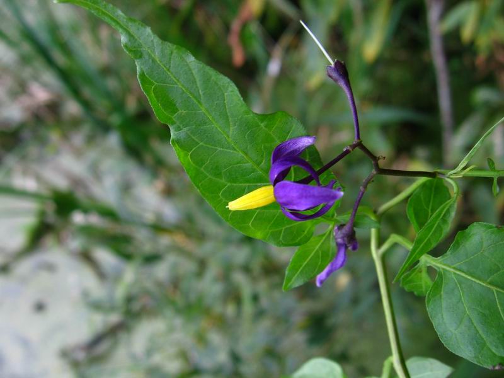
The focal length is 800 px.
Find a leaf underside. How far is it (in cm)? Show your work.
Position in the image: (430, 234)
Opposite edges: (395, 281), (455, 195)
Size in pixels = √((455 − 395)² + (281 − 195)²) = 105 px
Actual size ≈ 1.3 cm
Depth = focal length × actual size / size in pixels = 800 × 1.3 / 105 = 9.9 cm
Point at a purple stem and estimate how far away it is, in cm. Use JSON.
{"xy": [346, 87], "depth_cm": 9.6}
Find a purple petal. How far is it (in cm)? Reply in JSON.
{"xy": [305, 195], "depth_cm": 9.3}
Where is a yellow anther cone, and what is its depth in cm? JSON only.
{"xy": [253, 199], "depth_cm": 9.8}
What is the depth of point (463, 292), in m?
0.100
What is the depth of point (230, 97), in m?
0.099
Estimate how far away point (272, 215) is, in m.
0.103
